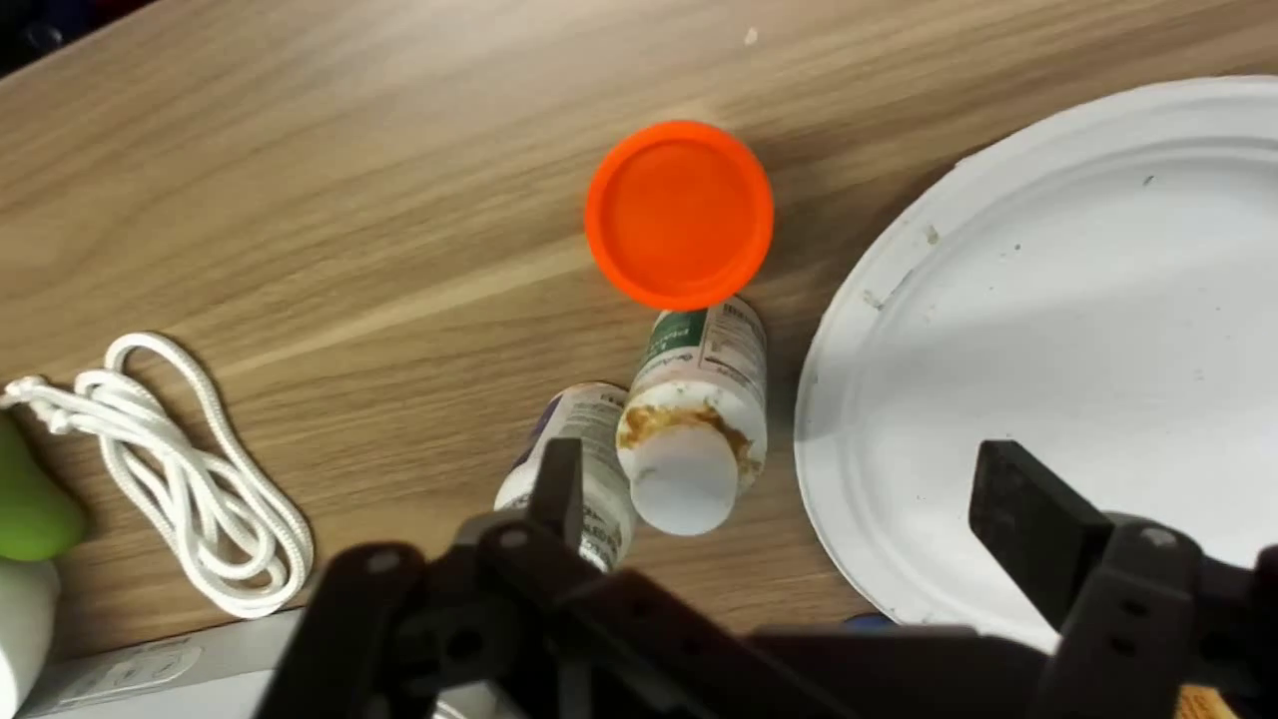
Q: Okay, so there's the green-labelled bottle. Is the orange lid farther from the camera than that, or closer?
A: closer
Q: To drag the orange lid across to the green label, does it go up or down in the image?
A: down
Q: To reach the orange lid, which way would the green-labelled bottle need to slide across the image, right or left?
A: right
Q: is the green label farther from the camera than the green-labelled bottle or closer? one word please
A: closer
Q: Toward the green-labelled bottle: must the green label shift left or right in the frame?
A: left
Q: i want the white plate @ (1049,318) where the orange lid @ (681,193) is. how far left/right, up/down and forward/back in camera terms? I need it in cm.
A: 12.4 cm left, 3.0 cm up, 4.8 cm back
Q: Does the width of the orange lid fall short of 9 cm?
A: yes
